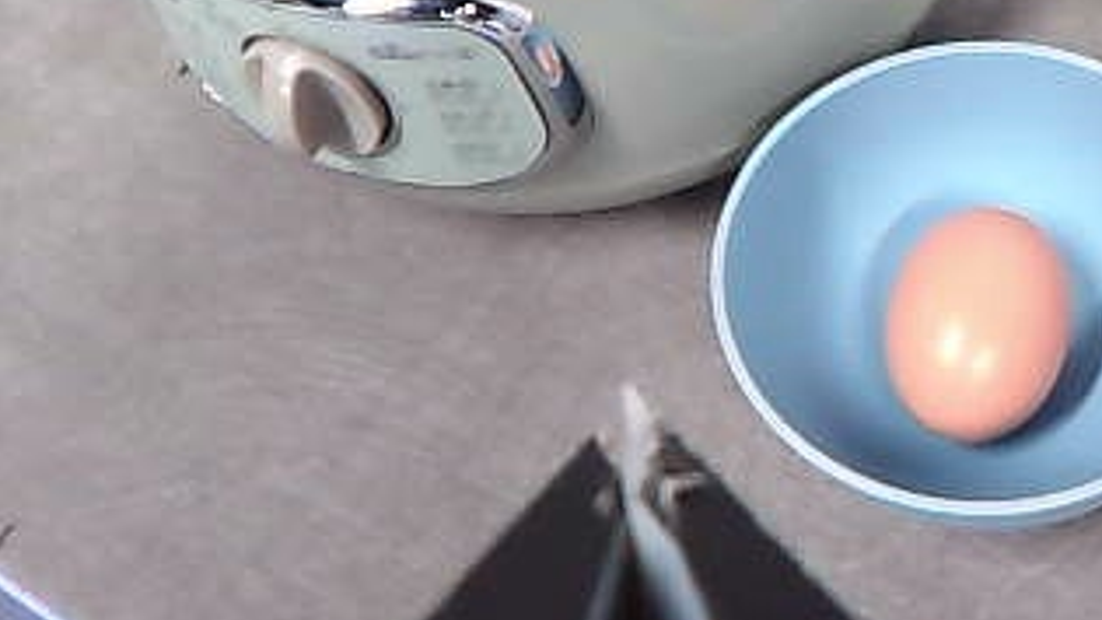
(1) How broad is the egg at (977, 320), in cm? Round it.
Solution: Looks like 4 cm.
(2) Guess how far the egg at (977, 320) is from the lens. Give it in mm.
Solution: The egg at (977, 320) sits about 368 mm away.
